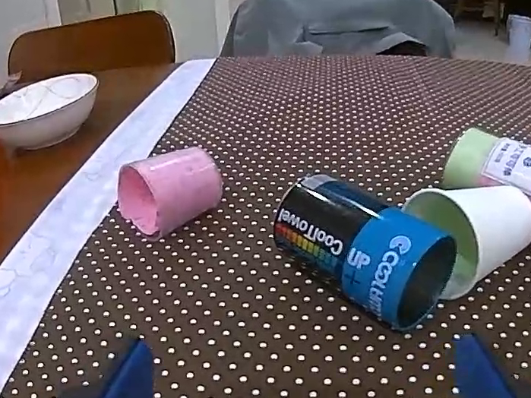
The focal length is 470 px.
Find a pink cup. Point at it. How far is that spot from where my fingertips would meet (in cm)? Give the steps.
Where the fingertips would meet: pixel (302, 341), depth ≈ 13.1 cm
Pink cup: pixel (166, 191), depth ≈ 34.7 cm
Ahead = object depth - fingertip depth = 34.7 - 13.1 = 21.6 cm
Right of the fingertips ≈ -10.5 cm
Down from the fingertips ≈ -5.6 cm
Total distance = √(ahead² + right² + down²) = √(21.6² + (-10.5)² + (-5.6)²) = 24.7 cm
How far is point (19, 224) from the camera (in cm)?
39.8
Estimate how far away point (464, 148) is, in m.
0.367
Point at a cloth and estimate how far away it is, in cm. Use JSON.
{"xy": [284, 20], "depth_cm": 96.2}
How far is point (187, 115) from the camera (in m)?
0.584
